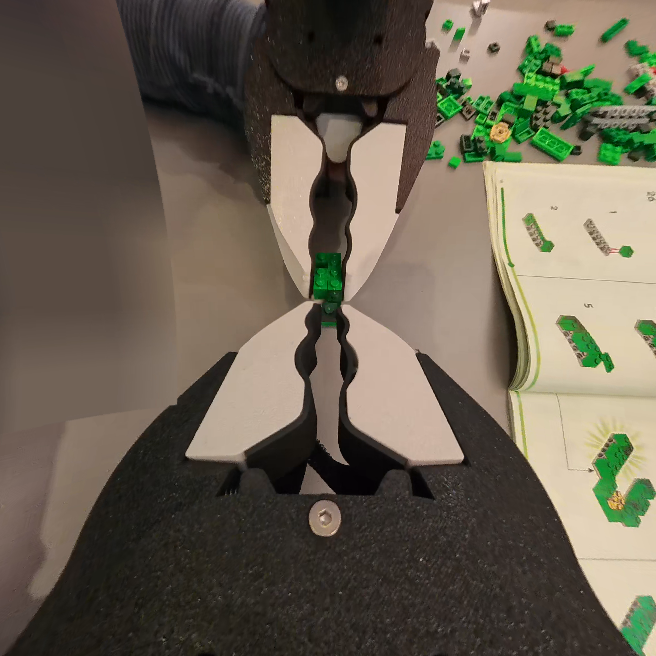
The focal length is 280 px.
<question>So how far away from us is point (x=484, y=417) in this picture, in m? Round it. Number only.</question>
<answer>0.07</answer>
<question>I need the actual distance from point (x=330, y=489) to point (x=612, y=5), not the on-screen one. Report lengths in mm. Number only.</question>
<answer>525</answer>
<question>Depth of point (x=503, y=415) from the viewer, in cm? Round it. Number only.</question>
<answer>19</answer>
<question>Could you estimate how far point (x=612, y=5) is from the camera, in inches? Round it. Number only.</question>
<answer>11</answer>
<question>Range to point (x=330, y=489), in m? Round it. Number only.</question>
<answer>0.18</answer>
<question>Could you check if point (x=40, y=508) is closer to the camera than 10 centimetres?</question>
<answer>nope</answer>
